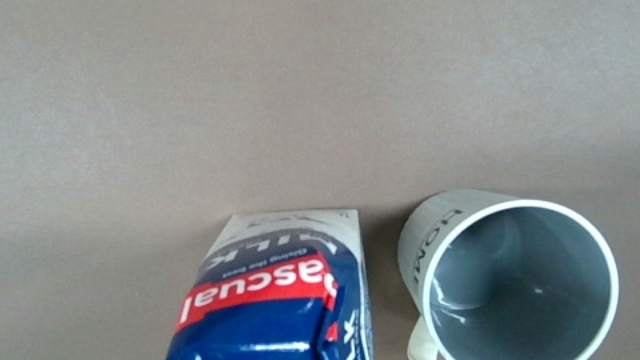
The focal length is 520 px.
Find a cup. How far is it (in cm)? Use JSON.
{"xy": [510, 278], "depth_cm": 30.5}
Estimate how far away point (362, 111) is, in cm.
30.0
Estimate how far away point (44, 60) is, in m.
0.302
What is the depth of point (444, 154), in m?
0.302
